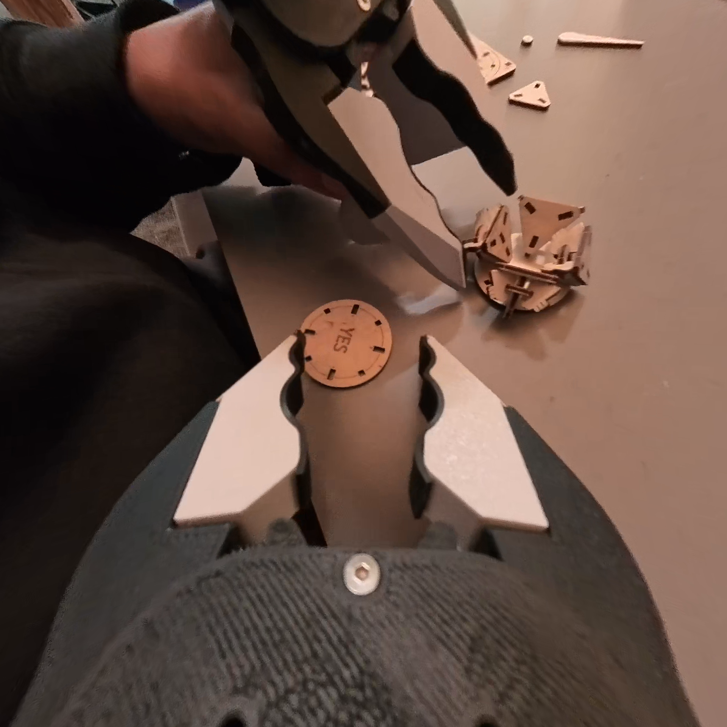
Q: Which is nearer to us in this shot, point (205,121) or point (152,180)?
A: Point (205,121) is nearer the lens.
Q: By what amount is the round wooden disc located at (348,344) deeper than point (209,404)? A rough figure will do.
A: My estimate is 0.08 meters.
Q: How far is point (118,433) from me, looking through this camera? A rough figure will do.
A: The camera is 0.13 meters from point (118,433).
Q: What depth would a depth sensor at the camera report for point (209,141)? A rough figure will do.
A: 0.15 meters from the camera.
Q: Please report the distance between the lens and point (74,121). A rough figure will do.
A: It's 0.15 meters away.
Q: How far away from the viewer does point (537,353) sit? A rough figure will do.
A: Roughly 0.16 meters from the viewpoint.
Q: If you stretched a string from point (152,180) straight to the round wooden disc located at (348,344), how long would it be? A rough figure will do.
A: approx 0.16 meters
